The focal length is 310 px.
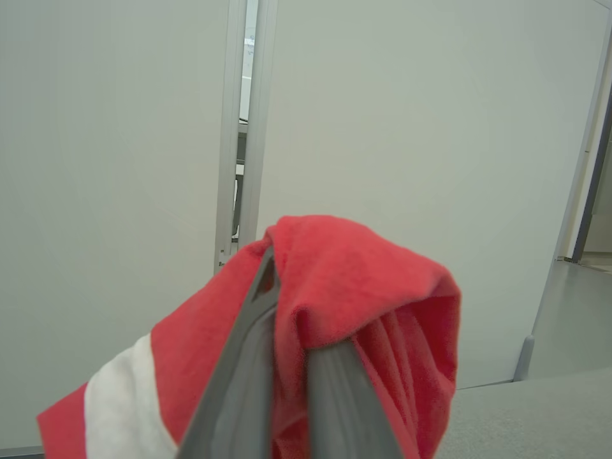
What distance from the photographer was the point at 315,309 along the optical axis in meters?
0.070

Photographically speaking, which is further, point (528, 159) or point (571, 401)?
point (528, 159)

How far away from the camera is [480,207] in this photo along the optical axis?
33.07 inches

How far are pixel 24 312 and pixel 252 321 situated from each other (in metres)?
0.674

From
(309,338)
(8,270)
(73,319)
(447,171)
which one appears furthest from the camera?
(447,171)

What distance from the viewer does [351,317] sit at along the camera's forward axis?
2.76 inches

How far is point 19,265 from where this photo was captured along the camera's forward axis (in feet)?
1.623

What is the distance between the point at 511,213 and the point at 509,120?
24.4 centimetres

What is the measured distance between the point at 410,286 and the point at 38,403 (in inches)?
30.93

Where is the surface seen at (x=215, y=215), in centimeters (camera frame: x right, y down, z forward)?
(-17.9, -2.7, 60.7)

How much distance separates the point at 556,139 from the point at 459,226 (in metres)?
0.385

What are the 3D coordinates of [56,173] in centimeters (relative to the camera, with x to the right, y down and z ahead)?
(-42.5, -9.5, 49.1)

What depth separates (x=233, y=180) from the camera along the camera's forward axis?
1.999 feet

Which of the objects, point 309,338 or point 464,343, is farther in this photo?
point 464,343

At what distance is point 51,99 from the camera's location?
466mm

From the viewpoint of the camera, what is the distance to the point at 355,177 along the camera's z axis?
0.695 m

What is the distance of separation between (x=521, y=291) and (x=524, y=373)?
0.296 meters

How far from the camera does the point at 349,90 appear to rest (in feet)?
2.119

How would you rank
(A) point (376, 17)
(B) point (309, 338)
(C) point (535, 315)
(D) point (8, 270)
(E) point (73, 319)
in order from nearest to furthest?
(B) point (309, 338)
(D) point (8, 270)
(E) point (73, 319)
(A) point (376, 17)
(C) point (535, 315)

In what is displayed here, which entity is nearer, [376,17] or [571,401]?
[571,401]

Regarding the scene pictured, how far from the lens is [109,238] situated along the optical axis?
543mm

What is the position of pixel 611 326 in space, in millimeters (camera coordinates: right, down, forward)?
(1822, 581, 1934)

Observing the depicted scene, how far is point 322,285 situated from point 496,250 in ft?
3.190
